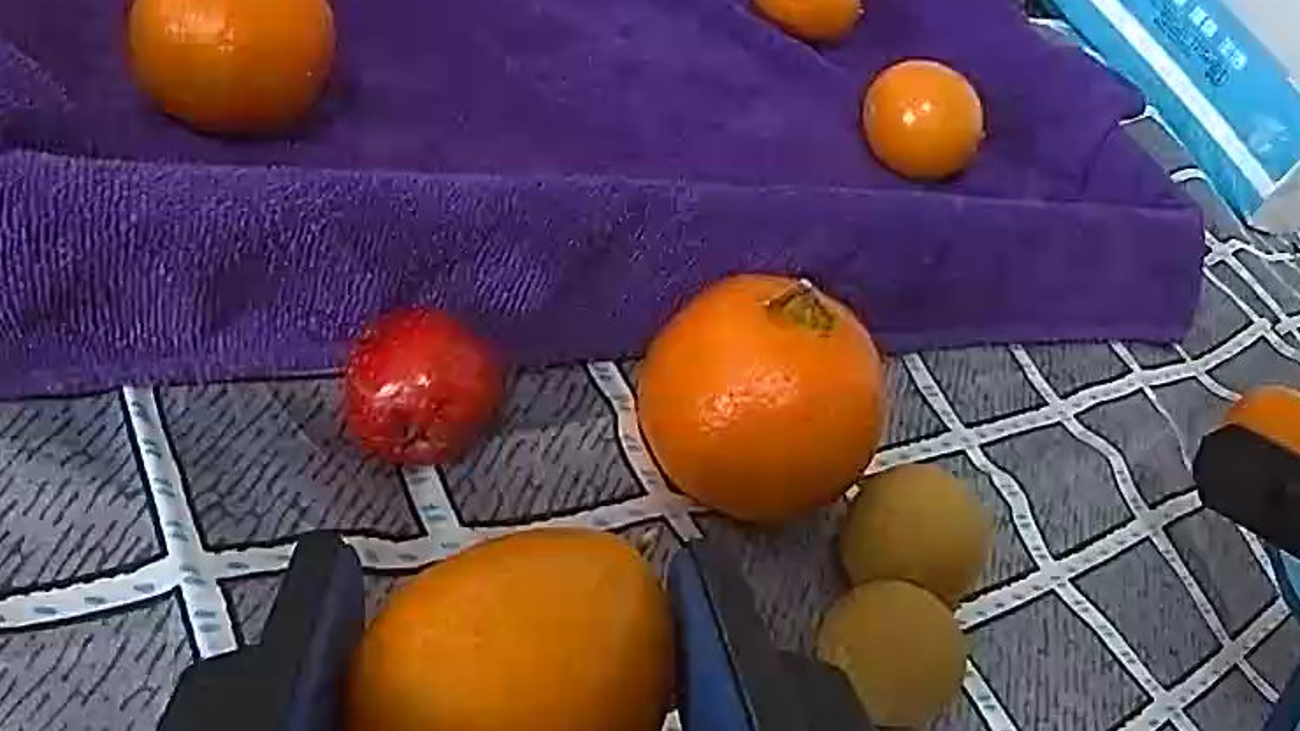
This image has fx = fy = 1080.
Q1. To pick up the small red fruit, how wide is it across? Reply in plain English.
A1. Somewhere near 2.4 cm.

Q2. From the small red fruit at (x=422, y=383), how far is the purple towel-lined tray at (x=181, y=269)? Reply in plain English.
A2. It comes to 3.9 cm.

